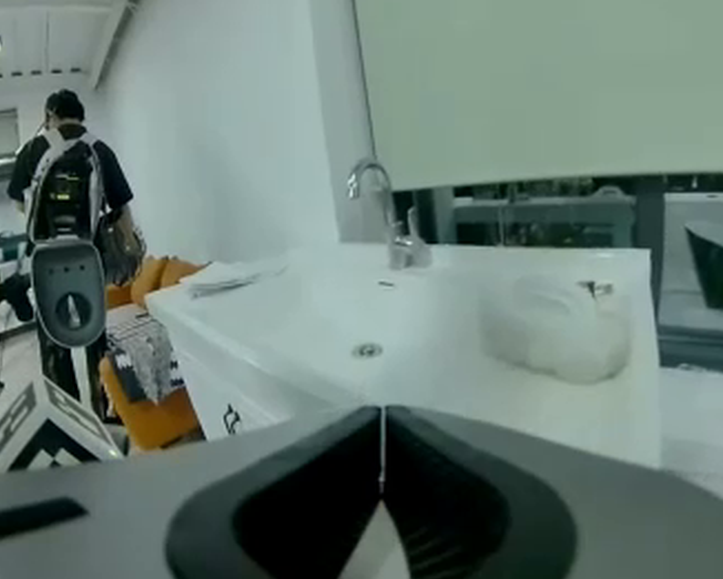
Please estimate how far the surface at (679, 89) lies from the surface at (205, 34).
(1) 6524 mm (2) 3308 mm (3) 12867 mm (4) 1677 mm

4

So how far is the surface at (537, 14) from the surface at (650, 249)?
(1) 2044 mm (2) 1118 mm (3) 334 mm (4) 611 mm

4

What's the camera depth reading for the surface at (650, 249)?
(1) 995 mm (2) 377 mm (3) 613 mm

3

